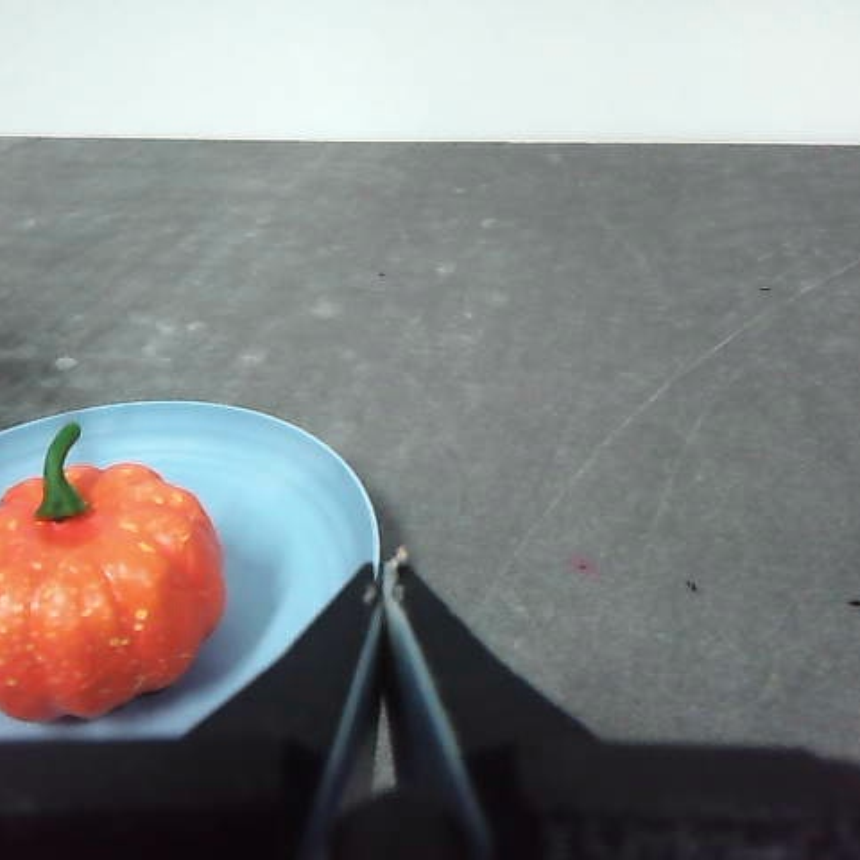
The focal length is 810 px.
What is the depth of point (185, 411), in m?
0.35
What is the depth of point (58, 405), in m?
0.40
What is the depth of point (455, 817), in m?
0.08
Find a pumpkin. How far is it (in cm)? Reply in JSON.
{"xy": [81, 593], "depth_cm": 22.2}
